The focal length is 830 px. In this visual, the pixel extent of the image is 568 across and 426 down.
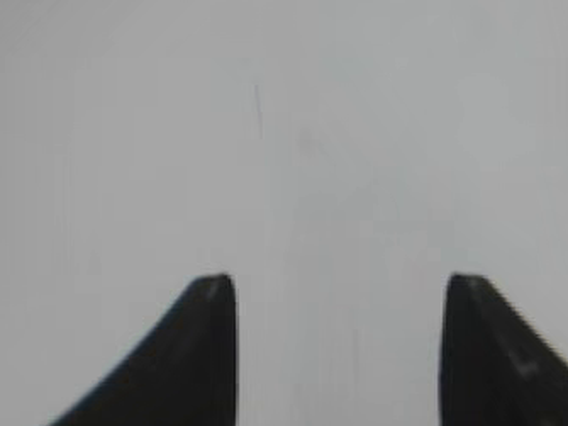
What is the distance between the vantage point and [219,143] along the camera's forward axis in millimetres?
444

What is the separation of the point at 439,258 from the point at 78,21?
0.26 m

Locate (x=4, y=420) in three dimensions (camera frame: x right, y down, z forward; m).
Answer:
(-0.116, 0.085, 0.369)

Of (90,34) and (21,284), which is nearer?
(21,284)

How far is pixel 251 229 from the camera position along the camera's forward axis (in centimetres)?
41.4

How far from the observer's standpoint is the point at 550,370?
0.09 meters

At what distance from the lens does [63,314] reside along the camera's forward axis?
39.4 centimetres

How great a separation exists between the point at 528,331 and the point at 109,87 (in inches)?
15.75

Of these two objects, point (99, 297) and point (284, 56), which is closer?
point (99, 297)

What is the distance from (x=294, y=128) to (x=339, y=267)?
8.8cm

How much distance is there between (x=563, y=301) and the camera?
0.39 metres

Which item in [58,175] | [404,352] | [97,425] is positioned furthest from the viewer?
[58,175]

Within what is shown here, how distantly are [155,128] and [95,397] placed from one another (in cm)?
37.2

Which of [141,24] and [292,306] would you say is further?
[141,24]

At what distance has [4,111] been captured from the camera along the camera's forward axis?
462 mm

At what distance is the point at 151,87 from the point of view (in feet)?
1.53

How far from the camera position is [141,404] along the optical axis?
8.6cm

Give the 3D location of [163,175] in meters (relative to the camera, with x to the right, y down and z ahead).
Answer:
(-0.062, -0.019, 0.434)

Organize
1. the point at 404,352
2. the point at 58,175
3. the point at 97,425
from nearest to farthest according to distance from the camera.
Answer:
1. the point at 97,425
2. the point at 404,352
3. the point at 58,175

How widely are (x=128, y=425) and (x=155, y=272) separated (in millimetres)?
324

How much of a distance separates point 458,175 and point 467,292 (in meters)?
0.32

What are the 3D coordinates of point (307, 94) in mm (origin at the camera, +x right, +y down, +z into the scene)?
(13, -66, 460)

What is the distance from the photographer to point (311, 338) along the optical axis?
382mm
